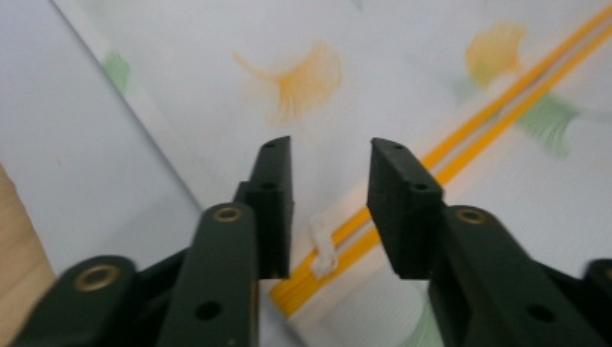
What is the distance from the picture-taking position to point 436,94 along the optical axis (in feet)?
0.59

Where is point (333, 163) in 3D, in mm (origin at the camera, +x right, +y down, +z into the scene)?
(13, -5, 154)

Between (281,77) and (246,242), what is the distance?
0.13 metres

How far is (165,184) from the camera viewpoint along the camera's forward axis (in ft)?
0.47

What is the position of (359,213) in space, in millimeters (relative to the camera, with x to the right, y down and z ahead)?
(24, 18, 144)

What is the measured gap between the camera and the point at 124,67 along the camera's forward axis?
171 mm

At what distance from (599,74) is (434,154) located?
0.13m

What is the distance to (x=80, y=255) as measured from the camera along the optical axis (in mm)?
126

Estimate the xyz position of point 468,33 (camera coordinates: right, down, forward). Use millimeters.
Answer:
(102, -88, 204)

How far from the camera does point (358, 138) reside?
0.16 metres

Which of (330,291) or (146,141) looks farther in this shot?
(146,141)

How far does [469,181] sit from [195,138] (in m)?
0.13

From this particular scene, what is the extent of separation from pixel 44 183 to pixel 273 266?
117 mm

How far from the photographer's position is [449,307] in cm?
7.0

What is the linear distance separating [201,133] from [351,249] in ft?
0.29

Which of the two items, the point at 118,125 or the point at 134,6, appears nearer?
the point at 118,125

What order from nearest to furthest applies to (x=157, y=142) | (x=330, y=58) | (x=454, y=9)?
(x=157, y=142), (x=330, y=58), (x=454, y=9)

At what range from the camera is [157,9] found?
193mm

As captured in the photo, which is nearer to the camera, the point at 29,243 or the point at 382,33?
the point at 29,243

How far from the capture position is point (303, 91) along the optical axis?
0.567 feet

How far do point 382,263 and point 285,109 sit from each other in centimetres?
8.7

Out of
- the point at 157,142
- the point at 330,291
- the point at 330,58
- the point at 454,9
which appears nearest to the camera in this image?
the point at 330,291

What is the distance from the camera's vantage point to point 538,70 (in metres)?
0.20
